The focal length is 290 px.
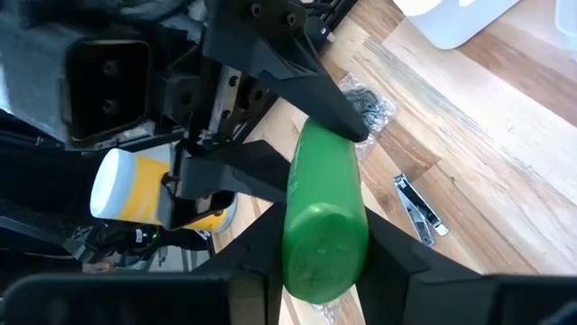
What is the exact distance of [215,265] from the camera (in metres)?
0.06

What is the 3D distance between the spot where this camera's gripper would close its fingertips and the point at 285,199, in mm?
31

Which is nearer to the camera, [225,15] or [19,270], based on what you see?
[225,15]

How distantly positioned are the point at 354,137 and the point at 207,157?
7.7cm

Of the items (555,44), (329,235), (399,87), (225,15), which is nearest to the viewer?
(329,235)

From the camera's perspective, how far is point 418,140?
1.080ft

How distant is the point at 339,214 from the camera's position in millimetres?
77

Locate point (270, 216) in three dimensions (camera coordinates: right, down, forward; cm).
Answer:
(-0.6, 1.6, 9.1)

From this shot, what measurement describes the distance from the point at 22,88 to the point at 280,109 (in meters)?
0.43

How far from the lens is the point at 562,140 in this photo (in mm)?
241

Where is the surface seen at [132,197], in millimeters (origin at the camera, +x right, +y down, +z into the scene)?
(-228, 48, 425)

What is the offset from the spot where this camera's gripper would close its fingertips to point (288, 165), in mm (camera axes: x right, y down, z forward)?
(-11, -18, 52)

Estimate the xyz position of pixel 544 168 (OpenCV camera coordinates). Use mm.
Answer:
(214, 4, 245)

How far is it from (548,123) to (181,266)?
238.5 centimetres

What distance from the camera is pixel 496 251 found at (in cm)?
25.3

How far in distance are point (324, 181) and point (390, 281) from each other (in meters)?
0.03

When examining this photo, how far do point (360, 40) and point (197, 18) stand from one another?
1.130ft

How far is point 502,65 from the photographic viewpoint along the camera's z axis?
287 millimetres

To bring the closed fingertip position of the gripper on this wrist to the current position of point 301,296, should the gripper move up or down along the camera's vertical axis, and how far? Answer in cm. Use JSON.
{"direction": "down", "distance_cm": 1.9}

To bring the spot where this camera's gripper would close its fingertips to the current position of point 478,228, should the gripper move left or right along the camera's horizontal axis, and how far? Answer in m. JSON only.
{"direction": "right", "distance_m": 0.163}

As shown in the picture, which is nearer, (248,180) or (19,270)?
(248,180)

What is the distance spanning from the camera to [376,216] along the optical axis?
0.09 meters

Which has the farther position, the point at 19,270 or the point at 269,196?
the point at 19,270

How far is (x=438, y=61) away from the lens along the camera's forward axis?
1.104 feet

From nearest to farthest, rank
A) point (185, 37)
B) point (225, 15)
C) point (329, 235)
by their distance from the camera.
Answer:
point (329, 235)
point (225, 15)
point (185, 37)

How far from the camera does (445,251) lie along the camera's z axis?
28.1 cm
